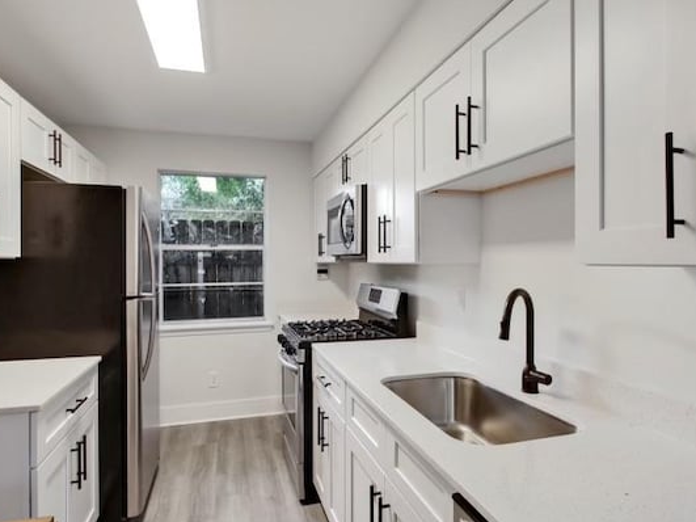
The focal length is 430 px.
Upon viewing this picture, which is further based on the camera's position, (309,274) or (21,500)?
(309,274)

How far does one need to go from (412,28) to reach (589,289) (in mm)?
1417

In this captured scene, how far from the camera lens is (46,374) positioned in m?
1.98

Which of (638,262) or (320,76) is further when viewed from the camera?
(320,76)

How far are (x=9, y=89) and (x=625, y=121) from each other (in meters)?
2.65

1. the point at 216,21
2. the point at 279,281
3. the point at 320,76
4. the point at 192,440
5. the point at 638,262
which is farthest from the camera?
the point at 279,281

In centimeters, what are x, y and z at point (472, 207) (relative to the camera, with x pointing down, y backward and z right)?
(-26, -207, 60)

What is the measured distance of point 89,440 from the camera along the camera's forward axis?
2143mm

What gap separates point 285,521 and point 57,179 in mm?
2453

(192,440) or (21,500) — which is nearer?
(21,500)

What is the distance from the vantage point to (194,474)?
2945 millimetres

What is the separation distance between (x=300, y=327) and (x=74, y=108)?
234cm

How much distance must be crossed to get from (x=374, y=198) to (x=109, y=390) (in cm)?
177

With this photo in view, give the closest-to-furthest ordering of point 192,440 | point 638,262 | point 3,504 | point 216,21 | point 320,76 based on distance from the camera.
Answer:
point 638,262 < point 3,504 < point 216,21 < point 320,76 < point 192,440

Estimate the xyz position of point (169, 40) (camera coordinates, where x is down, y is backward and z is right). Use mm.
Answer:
(-1130, -2237, -909)

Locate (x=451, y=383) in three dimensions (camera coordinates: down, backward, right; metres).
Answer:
(0.52, -1.85, 0.44)

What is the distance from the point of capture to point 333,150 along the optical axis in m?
3.41

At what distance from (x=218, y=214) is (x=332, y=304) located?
1401 millimetres

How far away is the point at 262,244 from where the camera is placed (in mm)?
4284

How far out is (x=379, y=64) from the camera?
2452 millimetres

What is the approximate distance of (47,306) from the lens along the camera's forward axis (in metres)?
2.29

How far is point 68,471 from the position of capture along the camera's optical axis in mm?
1881

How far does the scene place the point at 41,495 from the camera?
1608mm
